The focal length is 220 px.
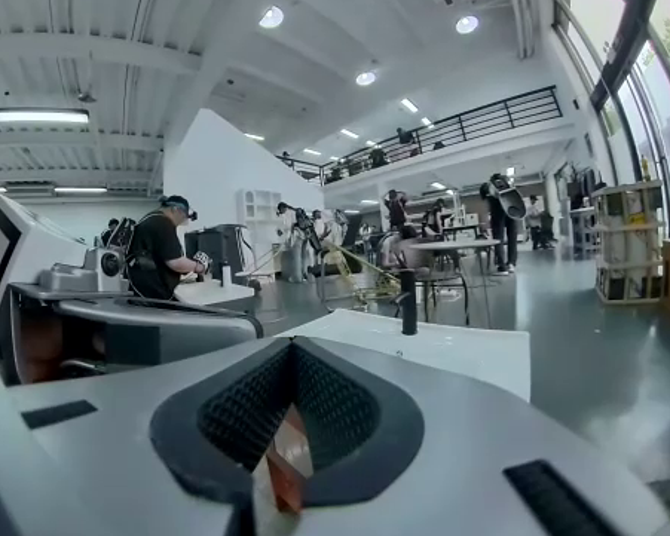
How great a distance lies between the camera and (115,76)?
3.360 ft

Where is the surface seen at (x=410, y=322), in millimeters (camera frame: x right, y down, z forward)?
(209, 153, 623)

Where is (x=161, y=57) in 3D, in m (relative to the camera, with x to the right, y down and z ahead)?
(-1.425, -1.775, 1.008)

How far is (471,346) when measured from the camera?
1.645 ft

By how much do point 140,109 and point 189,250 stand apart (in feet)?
6.87

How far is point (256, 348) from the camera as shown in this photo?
0.10 meters

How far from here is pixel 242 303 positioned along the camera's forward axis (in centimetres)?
124.9

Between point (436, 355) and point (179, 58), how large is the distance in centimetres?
262.2

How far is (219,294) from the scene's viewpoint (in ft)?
4.16

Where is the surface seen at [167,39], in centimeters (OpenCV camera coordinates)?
(-134.7, -190.7, 93.0)

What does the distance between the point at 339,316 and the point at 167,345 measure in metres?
0.75

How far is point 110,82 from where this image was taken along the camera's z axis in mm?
1063

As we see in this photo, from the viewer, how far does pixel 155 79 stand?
4.341 feet

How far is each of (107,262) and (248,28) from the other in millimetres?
1924

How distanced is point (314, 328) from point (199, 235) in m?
2.78

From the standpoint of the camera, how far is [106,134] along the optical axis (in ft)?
6.07

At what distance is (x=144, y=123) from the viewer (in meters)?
2.01

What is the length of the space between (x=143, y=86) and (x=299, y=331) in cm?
292.7
